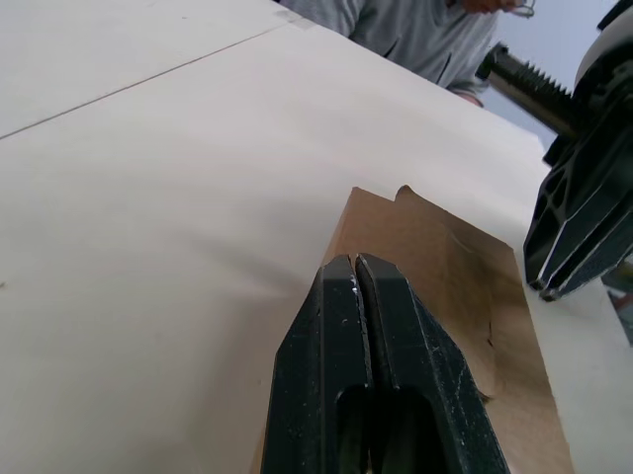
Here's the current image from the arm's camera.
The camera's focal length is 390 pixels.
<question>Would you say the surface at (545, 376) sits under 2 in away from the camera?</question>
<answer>No.</answer>
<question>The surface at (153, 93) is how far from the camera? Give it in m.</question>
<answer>0.254</answer>
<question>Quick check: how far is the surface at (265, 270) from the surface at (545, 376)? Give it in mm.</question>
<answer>112</answer>
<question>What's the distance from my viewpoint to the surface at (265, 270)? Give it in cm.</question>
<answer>17.6</answer>
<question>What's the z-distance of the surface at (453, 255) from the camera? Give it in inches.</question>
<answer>5.1</answer>
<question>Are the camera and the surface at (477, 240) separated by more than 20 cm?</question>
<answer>No.</answer>
